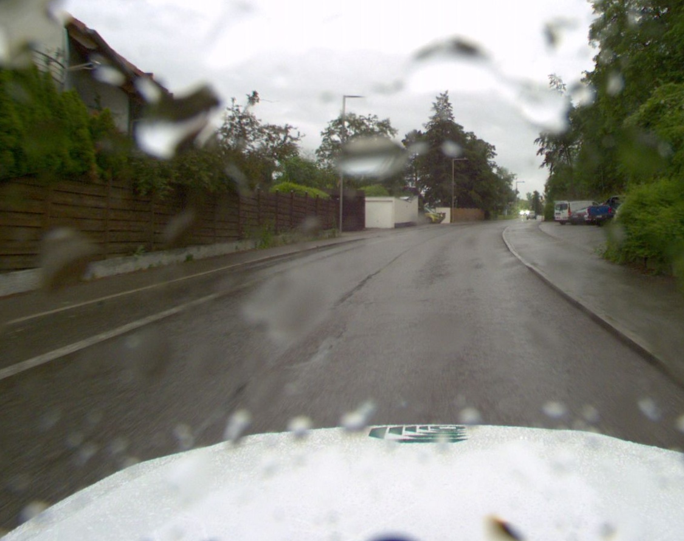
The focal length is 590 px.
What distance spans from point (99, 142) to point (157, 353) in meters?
7.88

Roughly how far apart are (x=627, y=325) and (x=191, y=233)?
1285 centimetres

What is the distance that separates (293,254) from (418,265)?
5.97 meters

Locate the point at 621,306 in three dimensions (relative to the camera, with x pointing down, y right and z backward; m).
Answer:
(0.50, 3.98, -8.06)

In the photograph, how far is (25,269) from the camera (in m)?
10.9

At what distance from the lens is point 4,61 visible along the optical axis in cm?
1006

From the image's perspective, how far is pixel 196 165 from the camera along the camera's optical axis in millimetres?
15590

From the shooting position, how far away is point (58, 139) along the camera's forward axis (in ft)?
36.1

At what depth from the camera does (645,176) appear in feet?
46.9

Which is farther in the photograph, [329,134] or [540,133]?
[329,134]

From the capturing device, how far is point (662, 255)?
10.9 metres

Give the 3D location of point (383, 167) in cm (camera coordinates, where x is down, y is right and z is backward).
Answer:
(-1304, 559, -7346)

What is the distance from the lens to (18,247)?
10653mm

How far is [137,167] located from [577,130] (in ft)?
198

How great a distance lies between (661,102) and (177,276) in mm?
12367

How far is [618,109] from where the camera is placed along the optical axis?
43.6 metres

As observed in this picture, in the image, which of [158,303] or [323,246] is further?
[323,246]

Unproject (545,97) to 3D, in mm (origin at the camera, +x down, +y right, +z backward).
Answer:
(-20257, 24421, -66141)

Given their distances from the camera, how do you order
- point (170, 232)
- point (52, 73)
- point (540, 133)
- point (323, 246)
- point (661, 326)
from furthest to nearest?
point (540, 133), point (323, 246), point (170, 232), point (52, 73), point (661, 326)

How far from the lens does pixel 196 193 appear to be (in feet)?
56.6

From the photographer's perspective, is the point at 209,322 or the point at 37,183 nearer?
the point at 209,322

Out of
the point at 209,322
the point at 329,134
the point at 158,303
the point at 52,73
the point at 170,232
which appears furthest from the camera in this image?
the point at 329,134

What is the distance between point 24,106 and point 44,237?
90.6 inches
